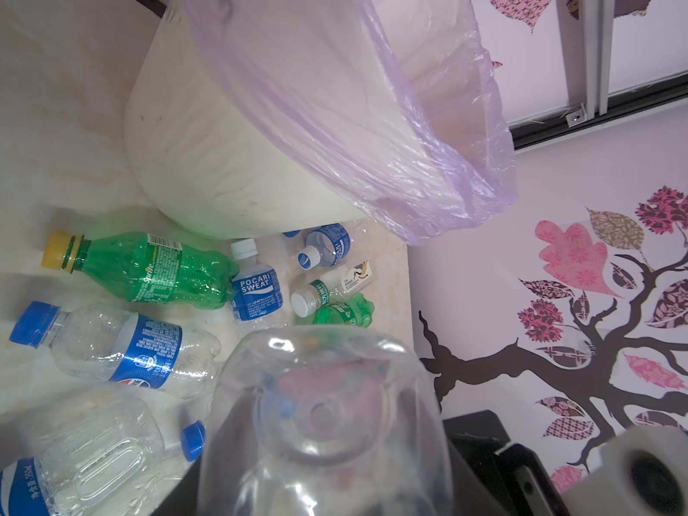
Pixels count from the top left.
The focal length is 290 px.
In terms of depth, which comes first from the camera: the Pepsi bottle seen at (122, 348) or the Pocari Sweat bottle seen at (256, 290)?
Pepsi bottle

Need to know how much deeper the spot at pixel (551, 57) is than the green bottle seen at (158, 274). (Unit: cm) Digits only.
26.3

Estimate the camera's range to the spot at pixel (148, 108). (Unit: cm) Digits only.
22.9

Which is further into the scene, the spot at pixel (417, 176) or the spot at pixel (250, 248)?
spot at pixel (250, 248)

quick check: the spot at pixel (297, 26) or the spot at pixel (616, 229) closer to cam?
spot at pixel (297, 26)

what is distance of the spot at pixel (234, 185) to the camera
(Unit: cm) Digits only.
22.1

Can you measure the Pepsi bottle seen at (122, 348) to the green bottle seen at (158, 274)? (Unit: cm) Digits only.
6.3

